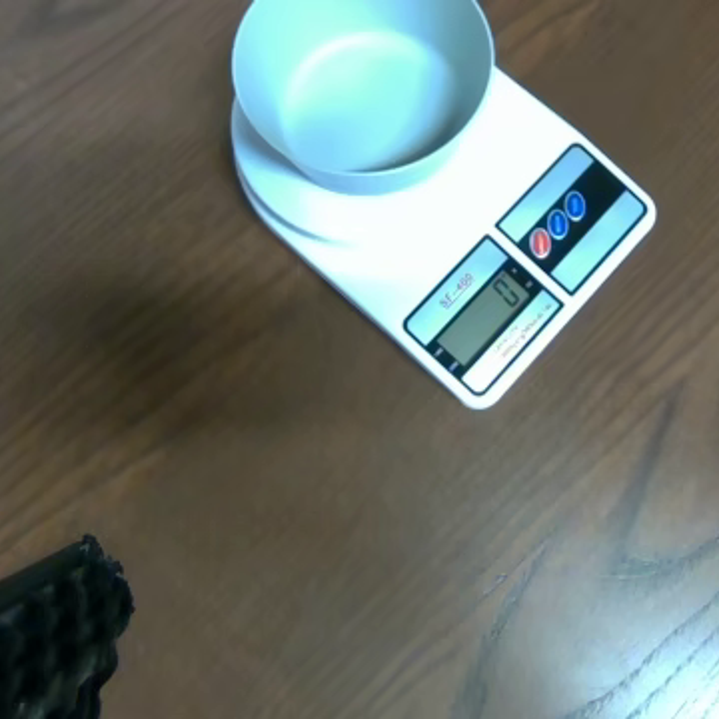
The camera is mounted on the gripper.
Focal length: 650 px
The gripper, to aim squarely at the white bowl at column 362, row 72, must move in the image up.
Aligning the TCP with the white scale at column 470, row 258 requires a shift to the right.
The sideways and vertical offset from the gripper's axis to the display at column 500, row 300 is 3.5 cm to the right and 5.0 cm down.
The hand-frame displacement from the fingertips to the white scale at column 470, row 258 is 2.0 cm to the right, 3.0 cm down and 25.8 cm forward.
